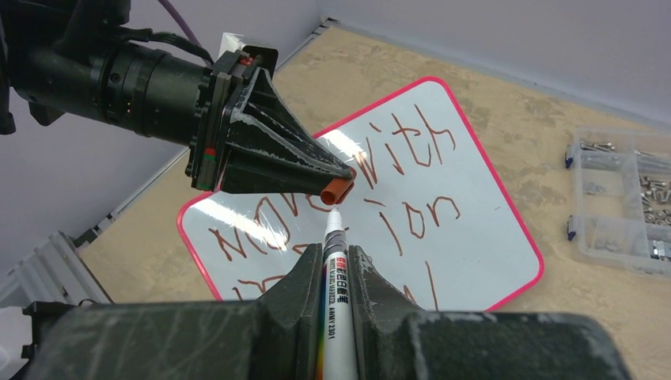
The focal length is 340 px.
dist the spot at <203, 107> to the orange cap at pixel <338, 191>? In millimeters, please.
approximately 93 mm

Quick check: how far is the spot at <164, 157> from the marker at pixel <335, 237>? In millimeters, please.
approximately 678 mm

How far away does the marker at pixel <335, 237> sit from the point where this was shot? In millimeters, please.
approximately 147 mm

